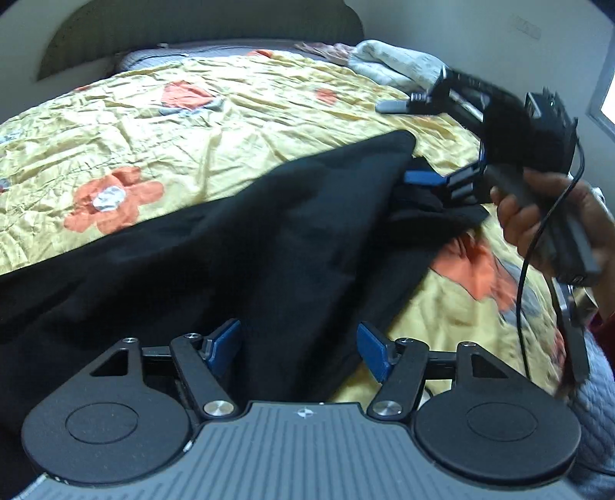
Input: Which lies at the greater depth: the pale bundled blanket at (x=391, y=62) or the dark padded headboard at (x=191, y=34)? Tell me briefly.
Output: The dark padded headboard lies farther out.
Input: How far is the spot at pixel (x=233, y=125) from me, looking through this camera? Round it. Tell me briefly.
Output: Depth: 33 centimetres.
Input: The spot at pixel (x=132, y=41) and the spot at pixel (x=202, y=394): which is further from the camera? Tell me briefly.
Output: The spot at pixel (x=132, y=41).
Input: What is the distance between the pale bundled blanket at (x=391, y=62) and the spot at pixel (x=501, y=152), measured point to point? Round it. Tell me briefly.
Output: I get 86 centimetres.
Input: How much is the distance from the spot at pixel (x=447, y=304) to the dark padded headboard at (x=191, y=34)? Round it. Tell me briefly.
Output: I'd say 152 centimetres.
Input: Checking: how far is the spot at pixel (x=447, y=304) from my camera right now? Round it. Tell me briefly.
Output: Looks like 20 centimetres.
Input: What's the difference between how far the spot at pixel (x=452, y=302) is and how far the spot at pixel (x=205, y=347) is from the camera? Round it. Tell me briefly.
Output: Around 10 centimetres, I think.
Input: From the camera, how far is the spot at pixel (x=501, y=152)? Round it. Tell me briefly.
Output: Roughly 19 centimetres.
